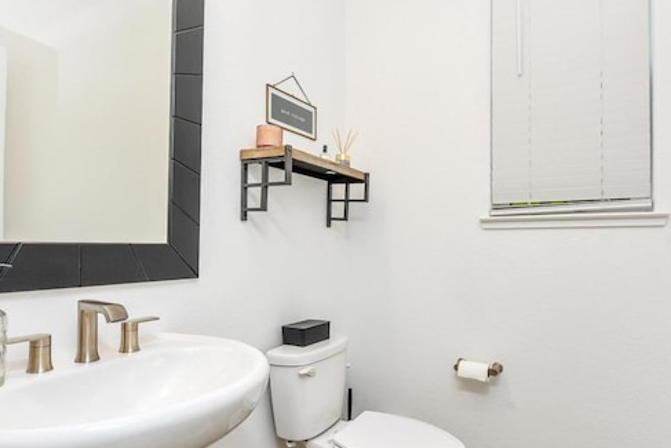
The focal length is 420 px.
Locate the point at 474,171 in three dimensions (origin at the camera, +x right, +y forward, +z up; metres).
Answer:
(0.59, 1.77, 0.22)

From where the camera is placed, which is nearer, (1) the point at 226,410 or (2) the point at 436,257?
(1) the point at 226,410

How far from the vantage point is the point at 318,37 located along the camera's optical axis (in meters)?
1.92

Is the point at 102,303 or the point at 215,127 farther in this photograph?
the point at 215,127

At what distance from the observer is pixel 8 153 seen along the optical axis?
3.06ft

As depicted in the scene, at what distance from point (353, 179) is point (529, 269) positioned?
822mm

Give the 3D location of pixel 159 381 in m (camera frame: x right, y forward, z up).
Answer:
(-0.40, 0.96, -0.36)

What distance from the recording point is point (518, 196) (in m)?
1.67

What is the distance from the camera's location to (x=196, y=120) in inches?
50.8

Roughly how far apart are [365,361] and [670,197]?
138 centimetres

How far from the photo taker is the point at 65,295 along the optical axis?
0.98m

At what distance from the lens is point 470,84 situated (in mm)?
1797

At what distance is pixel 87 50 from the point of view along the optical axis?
3.57ft

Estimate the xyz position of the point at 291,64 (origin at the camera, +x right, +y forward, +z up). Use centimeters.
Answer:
(-17, 173, 64)

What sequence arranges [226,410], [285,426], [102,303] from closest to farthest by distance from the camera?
[226,410] < [102,303] < [285,426]

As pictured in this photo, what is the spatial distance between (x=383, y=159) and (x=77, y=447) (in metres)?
1.66

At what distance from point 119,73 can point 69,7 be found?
17cm

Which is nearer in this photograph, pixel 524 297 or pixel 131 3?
pixel 131 3

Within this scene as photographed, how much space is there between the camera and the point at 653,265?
1.42 m

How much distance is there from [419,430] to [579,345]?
680 millimetres

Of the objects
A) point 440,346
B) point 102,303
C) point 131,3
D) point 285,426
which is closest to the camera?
point 102,303

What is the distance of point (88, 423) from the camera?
0.58 meters

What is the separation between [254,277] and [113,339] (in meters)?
0.52
